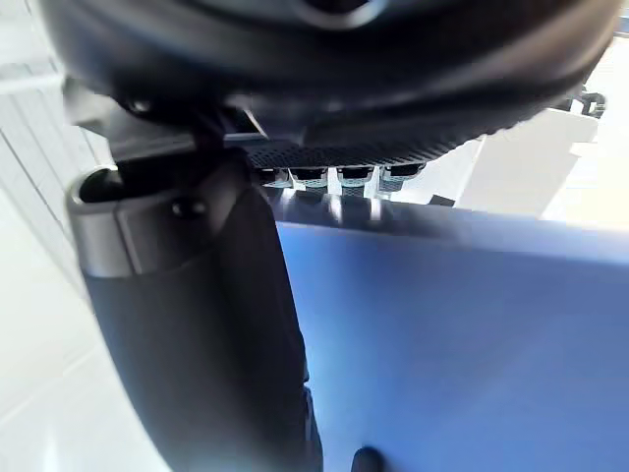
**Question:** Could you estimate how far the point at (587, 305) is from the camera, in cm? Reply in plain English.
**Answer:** From where the picture was taken, the point at (587, 305) is about 11 cm away.

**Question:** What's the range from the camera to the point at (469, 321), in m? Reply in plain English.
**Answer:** Measured from the camera, the point at (469, 321) is 0.12 m away.

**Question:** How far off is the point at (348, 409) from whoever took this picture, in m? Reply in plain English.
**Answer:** The point at (348, 409) is at a depth of 0.15 m.

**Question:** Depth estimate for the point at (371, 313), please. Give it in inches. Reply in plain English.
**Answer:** Relative to the camera, the point at (371, 313) sits at a depth of 5 in.

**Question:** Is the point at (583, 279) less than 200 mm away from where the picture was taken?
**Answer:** yes

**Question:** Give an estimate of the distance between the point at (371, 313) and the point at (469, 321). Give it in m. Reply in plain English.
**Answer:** The Euclidean distance from the point at (371, 313) to the point at (469, 321) measures 0.04 m.

